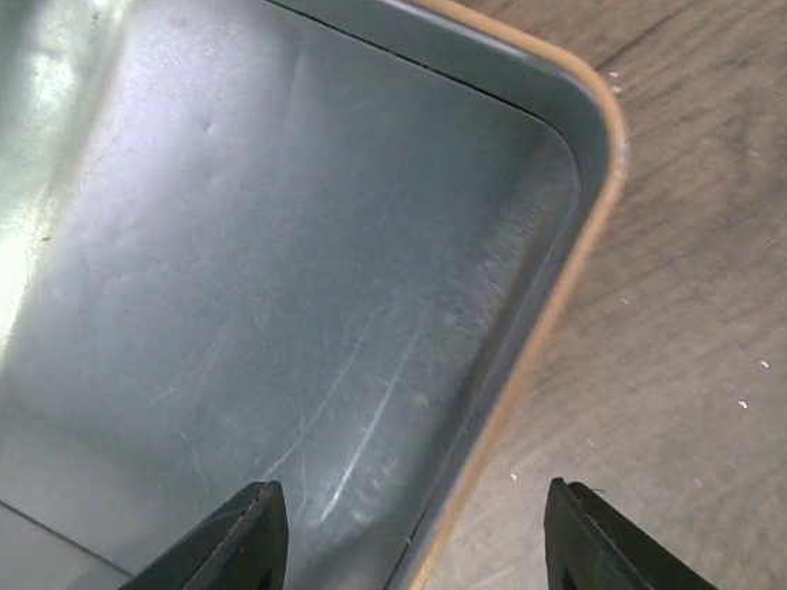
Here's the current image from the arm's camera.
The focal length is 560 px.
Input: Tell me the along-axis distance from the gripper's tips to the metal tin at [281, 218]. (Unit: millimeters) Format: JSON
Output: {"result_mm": 88}
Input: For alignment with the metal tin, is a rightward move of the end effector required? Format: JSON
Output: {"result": false}
